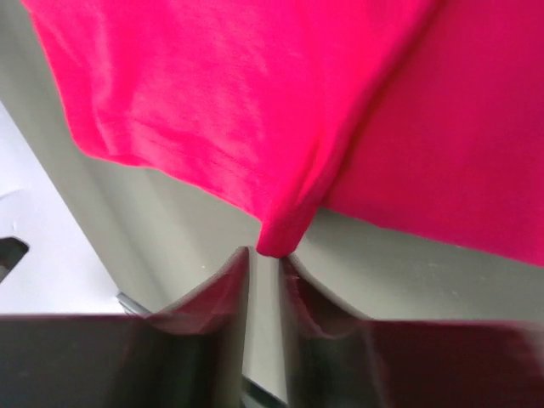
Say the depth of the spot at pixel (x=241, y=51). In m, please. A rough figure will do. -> Roughly 0.11 meters from the viewpoint.
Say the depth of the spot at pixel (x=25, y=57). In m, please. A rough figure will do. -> Roughly 0.31 meters from the viewpoint.
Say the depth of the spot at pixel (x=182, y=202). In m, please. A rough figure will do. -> Roughly 0.23 meters from the viewpoint.
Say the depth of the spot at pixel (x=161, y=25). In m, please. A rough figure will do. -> Roughly 0.13 meters from the viewpoint.
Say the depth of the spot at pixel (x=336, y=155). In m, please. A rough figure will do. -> Roughly 0.10 meters from the viewpoint.
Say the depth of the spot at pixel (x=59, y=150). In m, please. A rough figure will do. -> Roughly 0.40 meters from the viewpoint.
